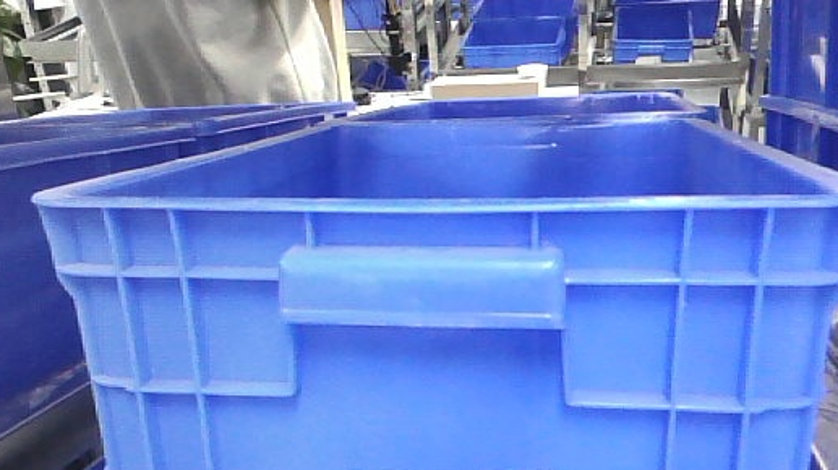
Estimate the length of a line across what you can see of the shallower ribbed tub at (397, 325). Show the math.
Actual span ≈ 29.0 cm
Edge pixels: (74, 304), (825, 354)
Apparent span = √((825 − 74)² + (354 − 304)²) = 753 px
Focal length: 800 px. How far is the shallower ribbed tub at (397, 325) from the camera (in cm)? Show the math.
Depth = focal length × actual span ÷ apparent span = 800 × 29.0 ÷ 753 = 30.8 cm
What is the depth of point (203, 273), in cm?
30.4
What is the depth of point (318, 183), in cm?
63.5
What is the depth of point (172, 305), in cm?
31.5
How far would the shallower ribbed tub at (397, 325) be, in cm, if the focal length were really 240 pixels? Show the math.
Depth = focal length × actual span ÷ apparent span = 240 × 29.0 ÷ 753 = 9.2 cm
